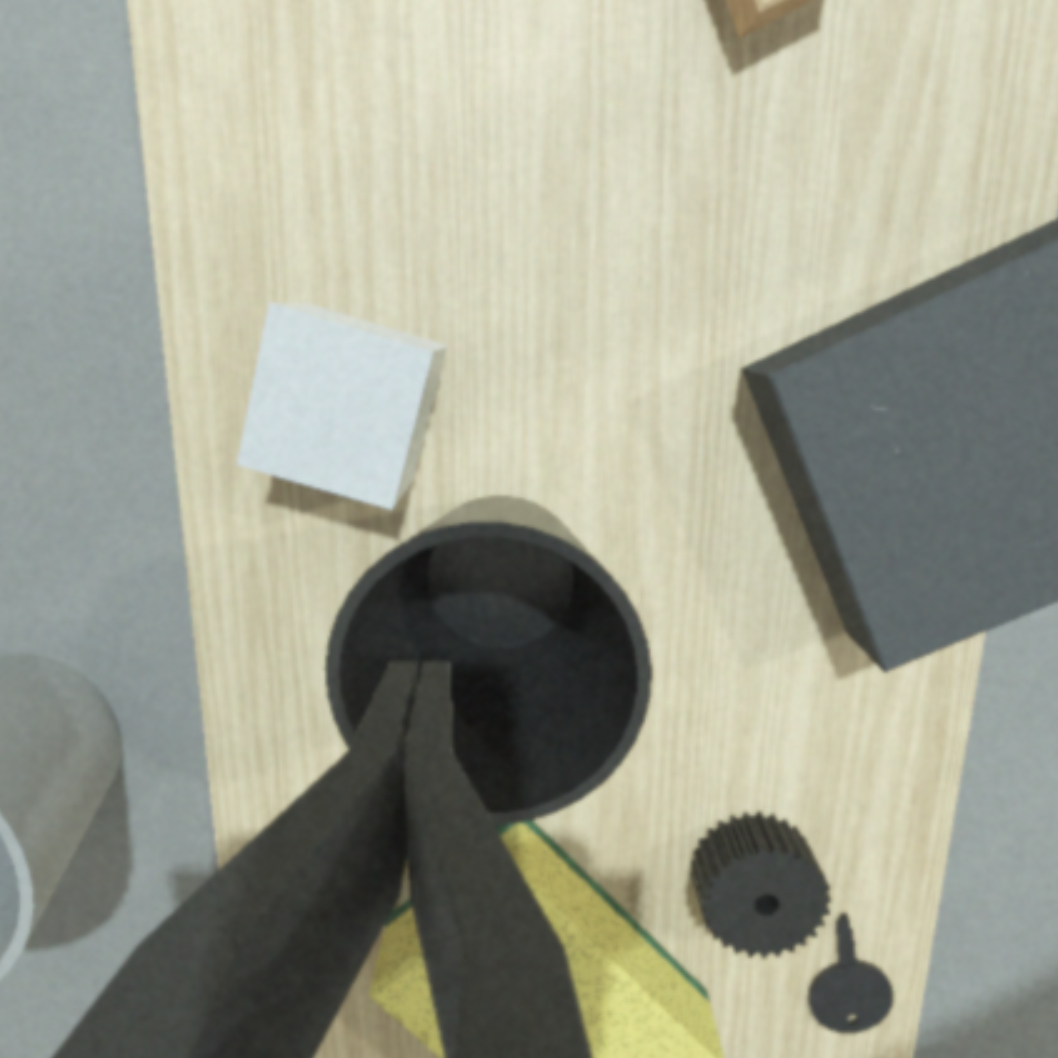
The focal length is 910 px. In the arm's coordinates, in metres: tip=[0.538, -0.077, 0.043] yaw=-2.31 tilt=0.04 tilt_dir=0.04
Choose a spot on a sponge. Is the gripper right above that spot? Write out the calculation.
Sponge: pixel (616, 986)
Where the gripper would land: (469, 548)
Gap right in the image ~ 0.043 m
Gap up in the image ~ -0.120 m
Image right, in the arm's axes = (cos(yaw), sin(yaw)) = (cos(-2.31), sin(-2.31)) = (-0.674, -0.739)
Image up, in the arm's axes = (-sin(yaw), cos(yaw)) = (0.739, -0.674)
Move = gap right * image right + gap up * image up = 0.043 * (-0.674, -0.739) + (-0.120) * (0.739, -0.674) = (-0.118, 0.049) m
New position = tip + move = (0.538, -0.077) + (-0.118, 0.049) = (0.420, -0.028) m
Distance to move = sqrt((-0.118)**2 + 0.049**2) = 0.128 m
Lined up (within 0.02 m)? 0.128 >= 0.02, so no
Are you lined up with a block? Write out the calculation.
Block: pixel (338, 403)
Where the gripper would land: (469, 548)
Gap right in the image ~ -0.028 m
Gap up in the image ~ 0.044 m
Image right, in the arm's axes = (cos(yaw), sin(yaw)) = (cos(-2.31), sin(-2.31)) = (-0.674, -0.739)
Image up, in the arm's axes = (-sin(yaw), cos(yaw)) = (0.739, -0.674)
Move = gap right * image right + gap up * image up = -0.028 * (-0.674, -0.739) + 0.044 * (0.739, -0.674) = (0.051, -0.009) m
New position = tip + move = (0.538, -0.077) + (0.051, -0.009) = (0.589, -0.086) m
Distance to move = sqrt(0.051**2 + (-0.009)**2) = 0.052 m
Lined up (within 0.02 m)? 0.052 >= 0.02, so no
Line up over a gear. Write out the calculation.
Gear: pixel (759, 886)
Where the gripper would land: (469, 548)
Gap right in the image ~ 0.086 m
Gap up in the image ~ -0.097 m
Image right, in the arm's axes = (cos(yaw), sin(yaw)) = (cos(-2.31), sin(-2.31)) = (-0.674, -0.739)
Image up, in the arm's axes = (-sin(yaw), cos(yaw)) = (0.739, -0.674)
Move = gap right * image right + gap up * image up = 0.086 * (-0.674, -0.739) + (-0.097) * (0.739, -0.674) = (-0.130, 0.002) m
New position = tip + move = (0.538, -0.077) + (-0.130, 0.002) = (0.408, -0.075) m
Distance to move = sqrt((-0.130)**2 + 0.002**2) = 0.130 m
Lined up already (within 0.02 m)? 0.130 >= 0.02, so no
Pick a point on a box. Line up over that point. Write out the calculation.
Box: pixel (1051, 408)
Where the gripper would land: (469, 548)
Gap right in the image ~ 0.141 m
Gap up in the image ~ 0.043 m
Image right, in the arm's axes = (cos(yaw), sin(yaw)) = (cos(-2.31), sin(-2.31)) = (-0.674, -0.739)
Image up, in the arm's axes = (-sin(yaw), cos(yaw)) = (0.739, -0.674)
Move = gap right * image right + gap up * image up = 0.141 * (-0.674, -0.739) + 0.043 * (0.739, -0.674) = (-0.063, -0.133) m
New position = tip + move = (0.538, -0.077) + (-0.063, -0.133) = (0.475, -0.210) m
Distance to move = sqrt((-0.063)**2 + (-0.133)**2) = 0.147 m
Lined up already (within 0.02 m)? 0.147 >= 0.02, so no
